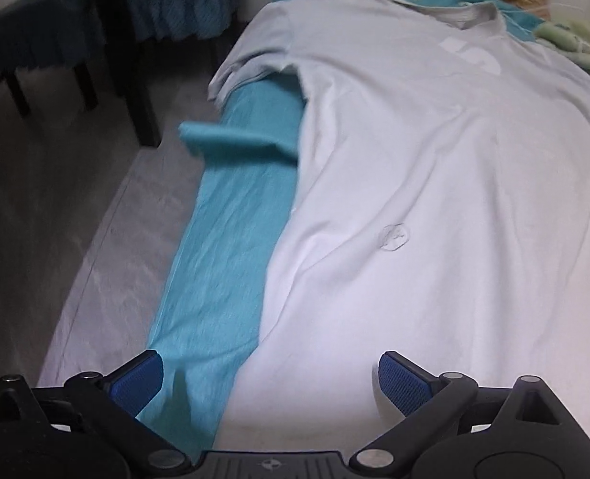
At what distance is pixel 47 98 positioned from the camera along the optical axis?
3.329 feet

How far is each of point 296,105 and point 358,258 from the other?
0.185 m

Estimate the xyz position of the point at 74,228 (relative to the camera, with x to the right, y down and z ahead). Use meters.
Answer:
(-0.508, -0.036, 0.714)

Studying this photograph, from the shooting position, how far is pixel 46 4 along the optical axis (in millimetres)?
623

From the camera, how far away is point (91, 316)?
59.7 cm

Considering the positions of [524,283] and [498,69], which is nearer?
[524,283]

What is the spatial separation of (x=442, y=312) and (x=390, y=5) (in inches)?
20.05

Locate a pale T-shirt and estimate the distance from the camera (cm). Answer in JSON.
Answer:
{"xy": [435, 186], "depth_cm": 24.0}

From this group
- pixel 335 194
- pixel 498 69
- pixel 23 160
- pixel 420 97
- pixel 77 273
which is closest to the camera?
pixel 335 194

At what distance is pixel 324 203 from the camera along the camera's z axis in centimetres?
22.3

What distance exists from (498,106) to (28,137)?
1251 mm

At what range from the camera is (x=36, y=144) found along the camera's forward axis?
2.895ft

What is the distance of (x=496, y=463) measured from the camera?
50 millimetres

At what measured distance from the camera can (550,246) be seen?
221 mm

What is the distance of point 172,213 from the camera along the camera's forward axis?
74.3 cm

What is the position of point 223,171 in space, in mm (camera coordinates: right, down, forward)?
(-58, -57, 286)

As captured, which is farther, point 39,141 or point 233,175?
point 39,141

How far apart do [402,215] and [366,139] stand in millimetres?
75

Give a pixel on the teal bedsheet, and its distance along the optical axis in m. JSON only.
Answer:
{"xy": [219, 241], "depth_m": 0.239}
